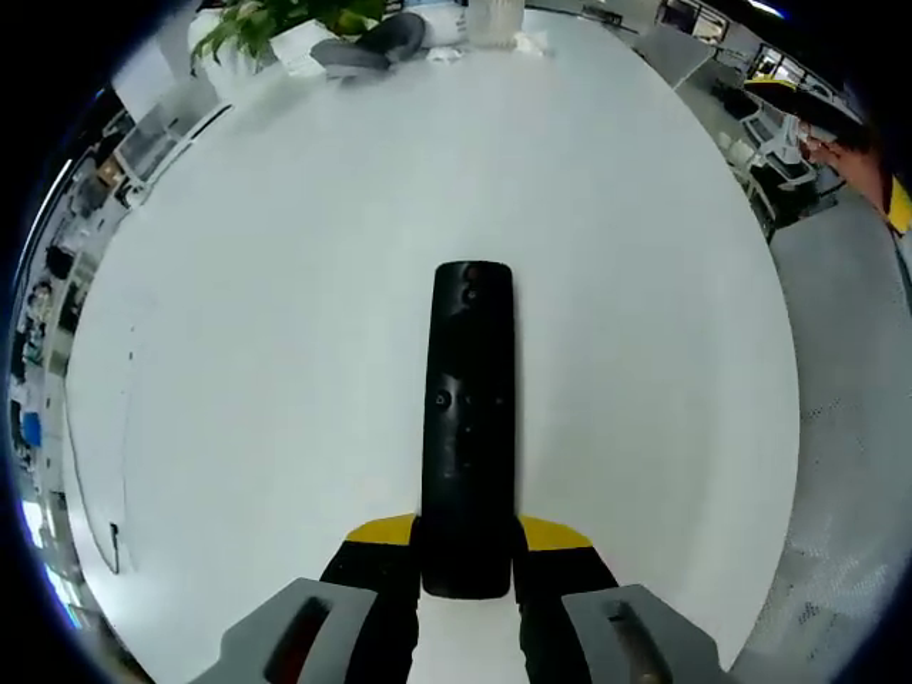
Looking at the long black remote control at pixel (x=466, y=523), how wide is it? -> Roughly 35 mm.
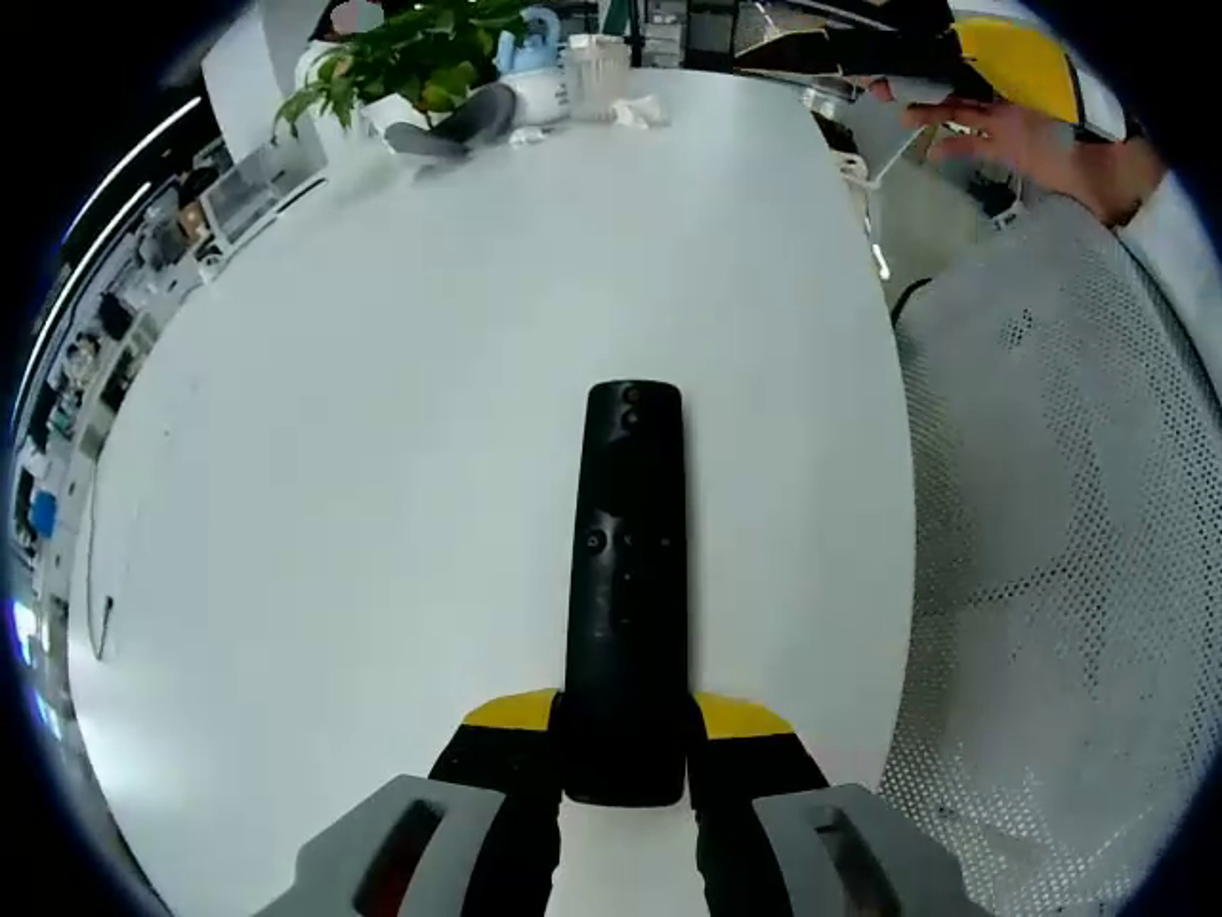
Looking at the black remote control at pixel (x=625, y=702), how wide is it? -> Roughly 34 mm.
